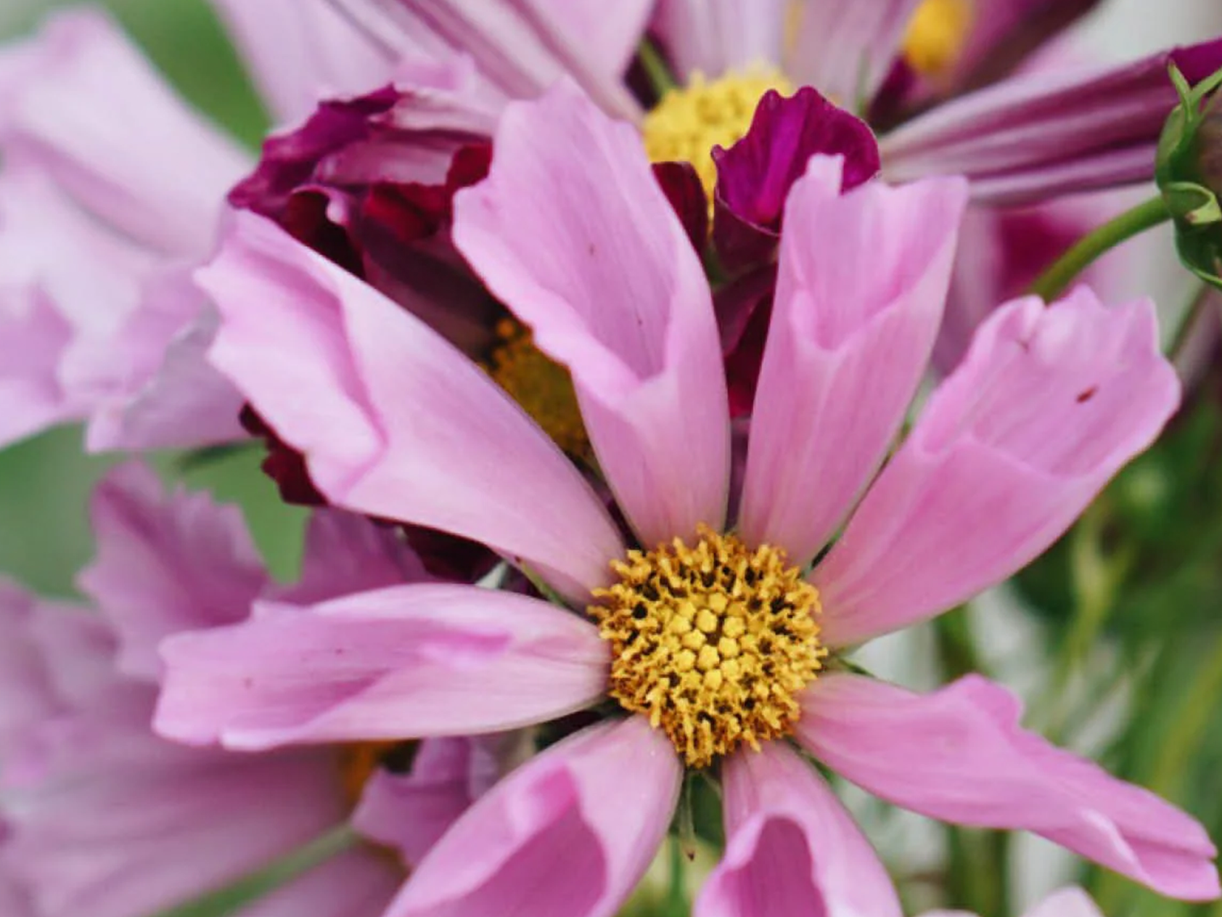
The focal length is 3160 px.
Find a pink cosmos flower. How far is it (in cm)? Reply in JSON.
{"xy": [681, 584], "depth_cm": 20.2}
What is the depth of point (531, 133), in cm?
18.8
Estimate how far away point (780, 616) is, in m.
0.20
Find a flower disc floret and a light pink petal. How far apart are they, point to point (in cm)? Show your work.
Flower disc floret: pixel (710, 642), depth ≈ 19.8 cm
Light pink petal: pixel (609, 303), depth ≈ 19.3 cm
Offset in the image plane ≈ 2.2 cm
Depth offset = 19.8 - 19.3 = 0.5 cm
Total distance = sqrt(offset in the image plane^2 + depth offset^2) = sqrt(2.2^2 + 0.5^2) = 2.3 cm
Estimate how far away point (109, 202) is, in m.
0.24
